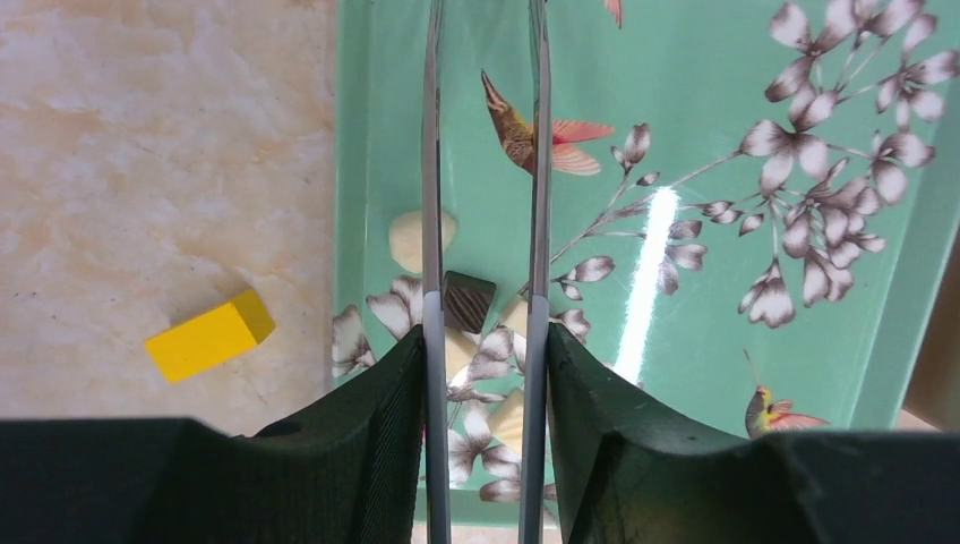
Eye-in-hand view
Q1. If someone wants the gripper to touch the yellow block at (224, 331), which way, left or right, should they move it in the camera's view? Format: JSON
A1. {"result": "left"}

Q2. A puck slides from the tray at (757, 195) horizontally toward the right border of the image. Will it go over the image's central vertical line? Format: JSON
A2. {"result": "no"}

